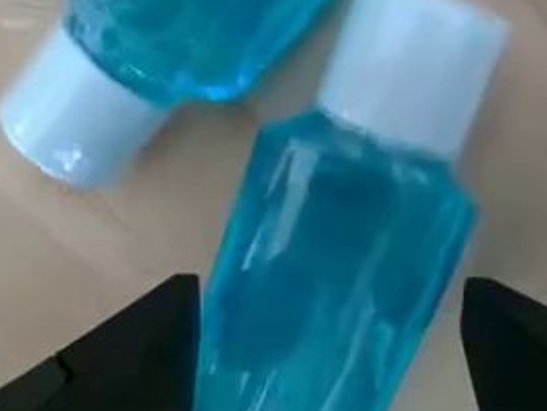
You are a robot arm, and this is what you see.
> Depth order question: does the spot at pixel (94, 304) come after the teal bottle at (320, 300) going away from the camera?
yes
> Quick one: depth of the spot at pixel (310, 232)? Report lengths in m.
0.101 m
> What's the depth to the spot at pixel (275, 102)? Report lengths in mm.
114 mm
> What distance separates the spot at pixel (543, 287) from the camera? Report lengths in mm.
112 mm
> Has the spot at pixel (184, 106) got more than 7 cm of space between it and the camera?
yes
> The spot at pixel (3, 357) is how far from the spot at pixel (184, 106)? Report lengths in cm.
7.0 cm
